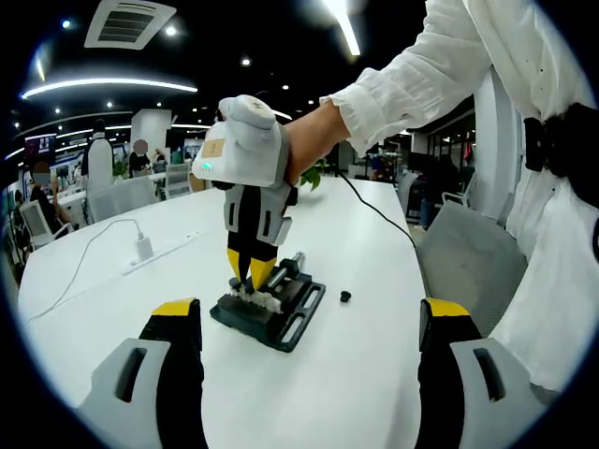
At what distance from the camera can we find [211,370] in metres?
0.158

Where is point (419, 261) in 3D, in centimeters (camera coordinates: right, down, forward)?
(28.3, 10.6, 42.8)

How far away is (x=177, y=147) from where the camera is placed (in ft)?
10.993

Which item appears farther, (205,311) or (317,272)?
(317,272)

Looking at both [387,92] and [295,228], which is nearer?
[387,92]

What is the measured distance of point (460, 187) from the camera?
87.45 inches

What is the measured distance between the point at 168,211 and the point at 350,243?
2.539 feet

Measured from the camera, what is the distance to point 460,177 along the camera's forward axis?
2.225 metres

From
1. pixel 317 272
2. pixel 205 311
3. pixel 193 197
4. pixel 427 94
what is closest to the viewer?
pixel 427 94

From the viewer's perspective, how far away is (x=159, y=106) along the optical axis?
13.056ft

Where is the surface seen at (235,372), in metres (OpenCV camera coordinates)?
(-0.081, 0.176, 0.163)

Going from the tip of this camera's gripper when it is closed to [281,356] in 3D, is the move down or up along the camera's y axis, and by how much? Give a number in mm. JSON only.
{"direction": "down", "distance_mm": 108}

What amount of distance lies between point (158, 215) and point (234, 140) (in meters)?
0.787

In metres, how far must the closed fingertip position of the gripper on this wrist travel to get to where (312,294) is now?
0.214

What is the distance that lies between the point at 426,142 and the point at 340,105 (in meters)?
6.374

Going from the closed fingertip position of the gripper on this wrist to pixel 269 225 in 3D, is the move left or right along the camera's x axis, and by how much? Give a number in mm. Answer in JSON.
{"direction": "left", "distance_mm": 41}

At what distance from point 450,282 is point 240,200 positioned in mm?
379

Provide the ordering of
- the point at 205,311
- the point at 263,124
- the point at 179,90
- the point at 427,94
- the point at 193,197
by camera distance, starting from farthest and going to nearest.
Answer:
1. the point at 179,90
2. the point at 193,197
3. the point at 205,311
4. the point at 427,94
5. the point at 263,124

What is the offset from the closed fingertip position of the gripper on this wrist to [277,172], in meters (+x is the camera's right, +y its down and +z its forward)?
(-0.029, -0.100, 0.055)

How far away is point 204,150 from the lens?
5.38 inches

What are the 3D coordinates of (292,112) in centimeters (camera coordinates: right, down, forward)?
(-44.3, -335.5, 560.6)

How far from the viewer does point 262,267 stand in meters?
0.209

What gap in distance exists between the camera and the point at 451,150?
364.0 centimetres

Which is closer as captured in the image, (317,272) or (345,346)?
(345,346)

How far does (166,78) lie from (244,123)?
4.987 metres

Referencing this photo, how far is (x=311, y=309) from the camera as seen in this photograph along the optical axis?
0.906 feet

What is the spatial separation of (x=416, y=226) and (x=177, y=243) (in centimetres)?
298.7
